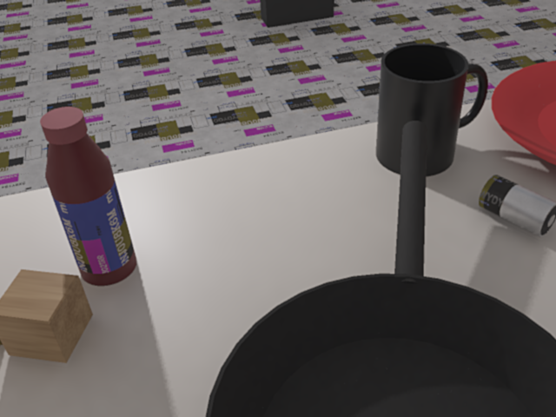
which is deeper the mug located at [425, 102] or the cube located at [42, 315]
the mug
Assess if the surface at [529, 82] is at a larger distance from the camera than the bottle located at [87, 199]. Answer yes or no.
yes
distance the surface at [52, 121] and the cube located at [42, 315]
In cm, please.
14 cm
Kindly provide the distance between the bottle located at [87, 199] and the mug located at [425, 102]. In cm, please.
31 cm
